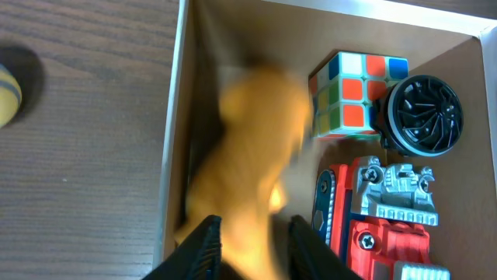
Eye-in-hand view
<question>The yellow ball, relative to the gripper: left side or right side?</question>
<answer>Left</answer>
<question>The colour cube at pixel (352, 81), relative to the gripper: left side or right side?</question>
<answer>Right</answer>
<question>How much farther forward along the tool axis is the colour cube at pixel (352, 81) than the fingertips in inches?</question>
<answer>4.2 in</answer>
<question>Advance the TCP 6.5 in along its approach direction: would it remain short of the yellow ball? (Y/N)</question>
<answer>N</answer>
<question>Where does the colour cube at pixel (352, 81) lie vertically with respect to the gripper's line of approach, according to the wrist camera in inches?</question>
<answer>Up by 1.2 in</answer>
